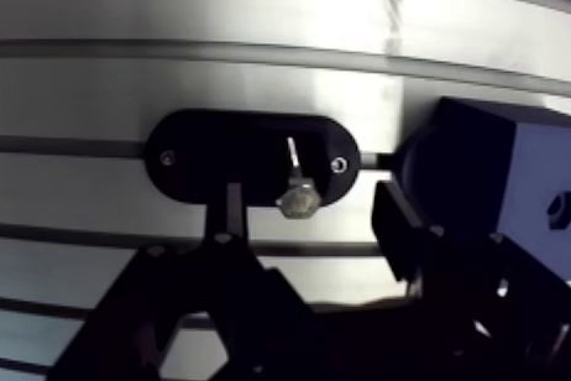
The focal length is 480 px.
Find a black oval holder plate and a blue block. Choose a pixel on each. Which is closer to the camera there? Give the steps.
Black oval holder plate: pixel (213, 147), depth ≈ 21.9 cm
Blue block: pixel (509, 167), depth ≈ 16.6 cm
Compare the depths: 16.6 < 21.9
Closer to the camera: blue block
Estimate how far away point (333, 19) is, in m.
0.218
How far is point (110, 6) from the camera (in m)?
0.214
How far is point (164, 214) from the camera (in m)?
0.240
